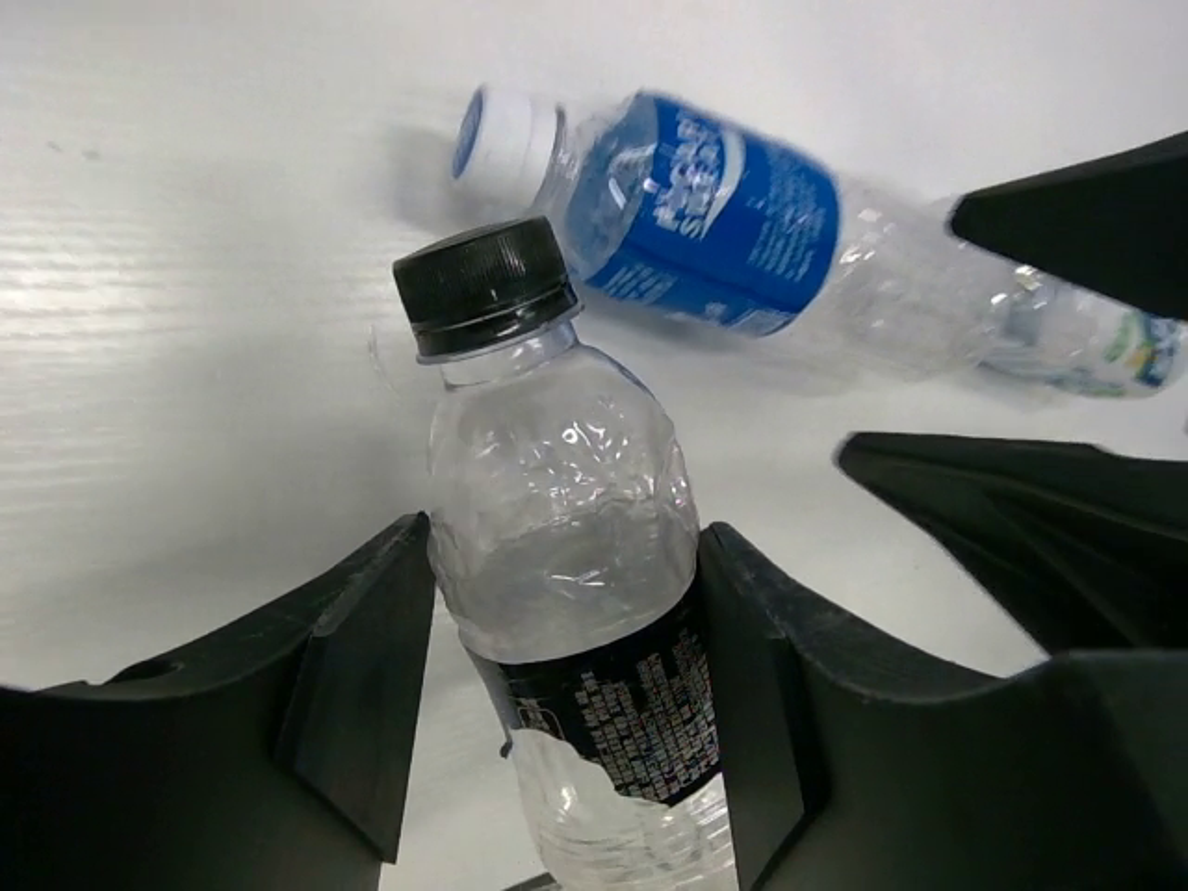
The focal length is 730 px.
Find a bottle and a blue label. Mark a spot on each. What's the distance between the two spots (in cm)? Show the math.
Bottle: at (563, 546), depth: about 11.5 cm
Blue label: at (728, 245), depth: about 20.7 cm
Offset across the image: about 8.5 cm
Depth offset = 20.7 - 11.5 = 9.2 cm
Total distance = sqrt(offset across the image^2 + depth offset^2) = sqrt(8.5^2 + 9.2^2) = 12.5 cm
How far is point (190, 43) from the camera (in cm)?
18.7
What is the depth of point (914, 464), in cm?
15.8
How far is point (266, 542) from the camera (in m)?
0.204
